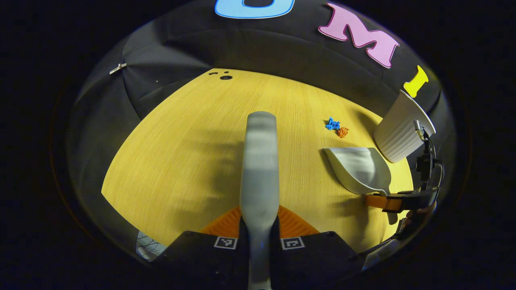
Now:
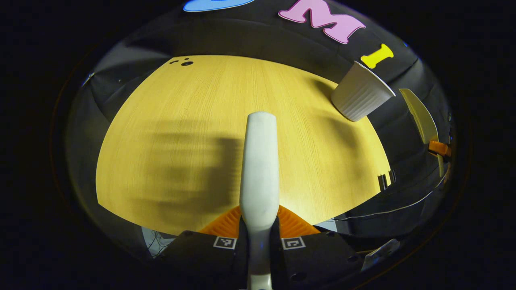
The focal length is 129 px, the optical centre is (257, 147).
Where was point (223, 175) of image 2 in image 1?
hidden
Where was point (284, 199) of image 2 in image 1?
hidden
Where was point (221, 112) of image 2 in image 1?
hidden
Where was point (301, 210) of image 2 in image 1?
hidden
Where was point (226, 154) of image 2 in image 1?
hidden
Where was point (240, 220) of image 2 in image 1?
on the gripper
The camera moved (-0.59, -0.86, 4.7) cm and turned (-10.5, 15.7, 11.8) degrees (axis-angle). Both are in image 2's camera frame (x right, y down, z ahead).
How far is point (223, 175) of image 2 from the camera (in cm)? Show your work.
Same point in image 1: hidden, so can't triangulate
Depth ≈ 23.1 cm
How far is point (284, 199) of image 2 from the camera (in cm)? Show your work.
Same point in image 1: hidden, so can't triangulate
Depth ≈ 23.5 cm
